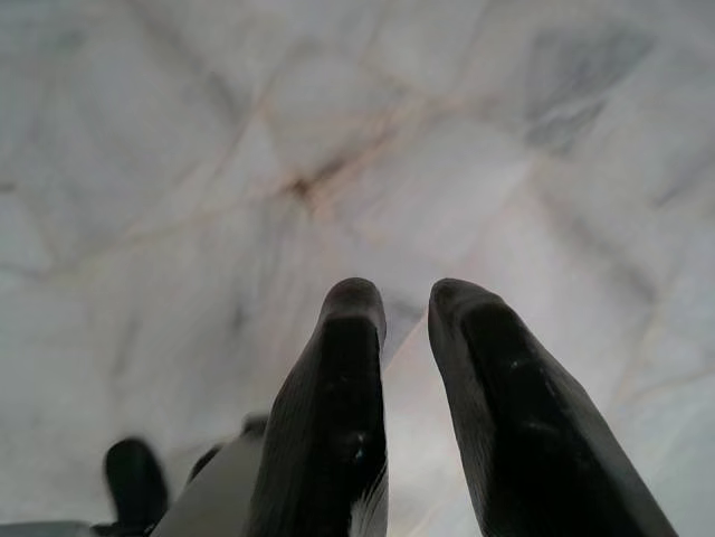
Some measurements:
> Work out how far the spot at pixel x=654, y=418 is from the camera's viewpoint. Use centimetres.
The camera is 62.9 cm from the spot at pixel x=654, y=418.
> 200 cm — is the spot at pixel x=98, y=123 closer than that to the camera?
yes
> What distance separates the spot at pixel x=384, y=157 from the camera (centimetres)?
It's about 68.0 cm away.
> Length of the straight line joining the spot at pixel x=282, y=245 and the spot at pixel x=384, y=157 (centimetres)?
Somewhere around 20.4 cm.
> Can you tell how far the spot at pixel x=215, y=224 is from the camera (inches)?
The depth is 26.5 in.
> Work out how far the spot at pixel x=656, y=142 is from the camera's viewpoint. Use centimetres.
It's about 75.7 cm away.
